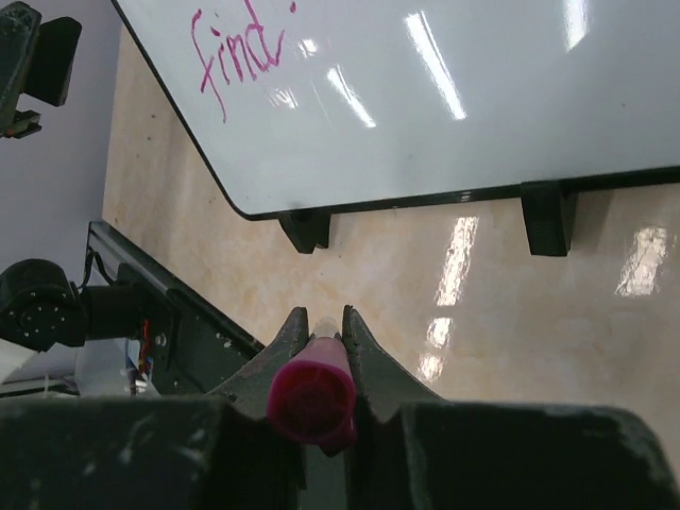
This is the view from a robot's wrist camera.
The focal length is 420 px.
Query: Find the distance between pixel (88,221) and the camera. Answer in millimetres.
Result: about 716 millimetres
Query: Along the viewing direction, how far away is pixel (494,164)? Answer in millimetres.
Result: about 160 millimetres
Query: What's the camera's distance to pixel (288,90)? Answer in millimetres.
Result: about 205 millimetres
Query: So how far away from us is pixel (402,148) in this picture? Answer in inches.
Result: about 7.2 inches
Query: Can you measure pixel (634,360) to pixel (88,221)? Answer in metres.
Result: about 0.791 metres
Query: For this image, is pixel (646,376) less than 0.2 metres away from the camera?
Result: yes
